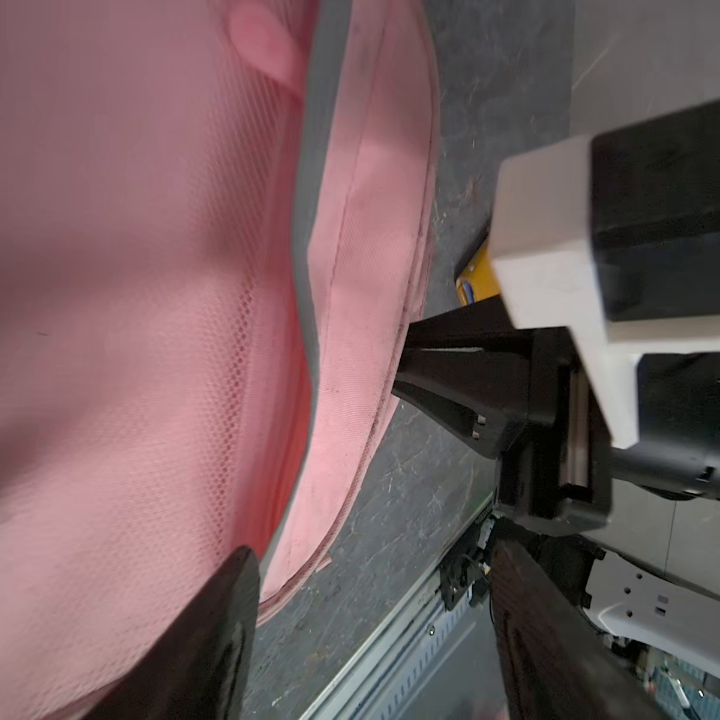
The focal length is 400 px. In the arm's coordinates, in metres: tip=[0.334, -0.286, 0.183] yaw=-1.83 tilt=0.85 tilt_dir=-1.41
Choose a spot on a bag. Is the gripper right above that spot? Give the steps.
Bag: at (51, 312)
Spot straight below the gripper: (246, 487)
Offset right in the picture ≈ -0.046 m
Offset up in the picture ≈ 0.057 m
Picture right, in the arm's axes = (cos(yaw), sin(yaw)) = (cos(-1.83), sin(-1.83)) = (-0.256, -0.967)
Picture up, in the arm's axes = (-sin(yaw), cos(yaw)) = (0.967, -0.256)
Move = offset right × picture right + offset up × picture up = -0.046 × (-0.256, -0.967) + 0.057 × (0.967, -0.256) = (0.067, 0.030) m
Target = tip + move = (0.334, -0.286) + (0.067, 0.030) = (0.401, -0.256) m
Length of the move = √(0.067² + 0.030²) = 0.073 m
Lined up (within 0.02 m)? 0.073 ≥ 0.02, so no
